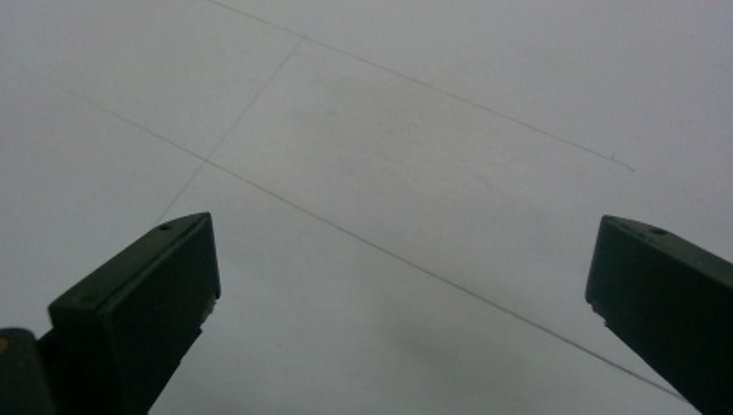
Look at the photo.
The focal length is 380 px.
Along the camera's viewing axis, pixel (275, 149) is 19 centimeters out.
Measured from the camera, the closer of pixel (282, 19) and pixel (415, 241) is pixel (415, 241).
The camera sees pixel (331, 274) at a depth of 16 centimeters.
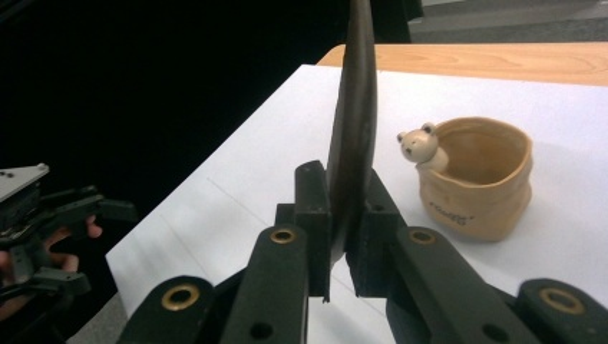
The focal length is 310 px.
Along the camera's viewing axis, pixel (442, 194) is 24 centimeters out.
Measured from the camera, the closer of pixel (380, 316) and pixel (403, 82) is pixel (380, 316).
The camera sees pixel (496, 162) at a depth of 26 centimeters.
